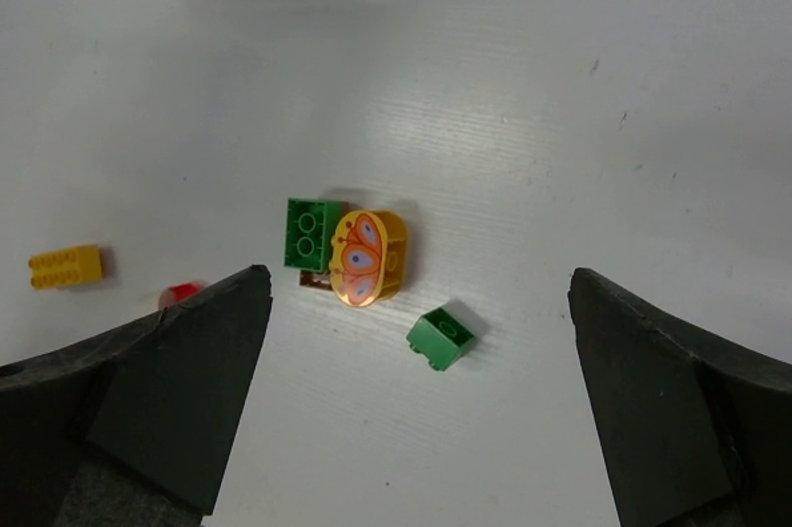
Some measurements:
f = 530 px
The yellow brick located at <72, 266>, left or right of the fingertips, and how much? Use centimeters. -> About 30.9 cm to the left, I think.
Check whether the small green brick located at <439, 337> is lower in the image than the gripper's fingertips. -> Yes.
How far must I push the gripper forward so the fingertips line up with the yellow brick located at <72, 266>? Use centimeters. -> 16.6 cm along the approach axis.
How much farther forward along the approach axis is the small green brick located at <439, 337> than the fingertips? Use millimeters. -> About 65 mm, forward only.
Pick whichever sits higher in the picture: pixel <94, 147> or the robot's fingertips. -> In the picture, pixel <94, 147> appears higher than the robot's fingertips.
